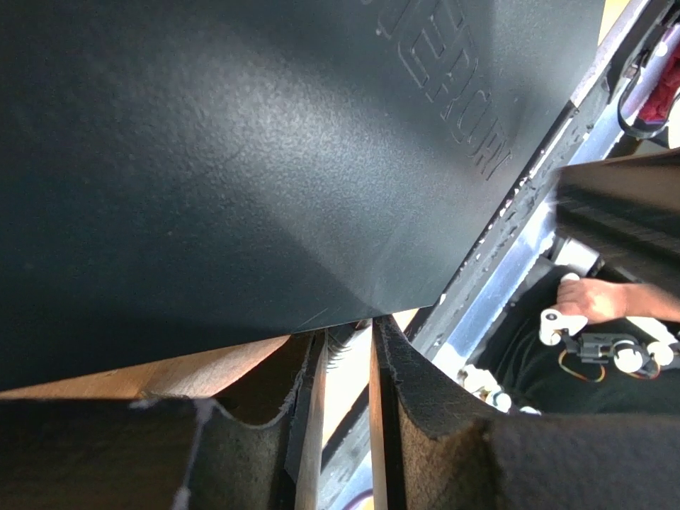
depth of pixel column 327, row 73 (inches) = 2.7
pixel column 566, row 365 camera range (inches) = 30.1
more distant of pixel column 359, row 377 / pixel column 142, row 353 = pixel column 359, row 377
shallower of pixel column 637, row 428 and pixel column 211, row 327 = pixel column 637, row 428
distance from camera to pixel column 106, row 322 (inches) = 2.5
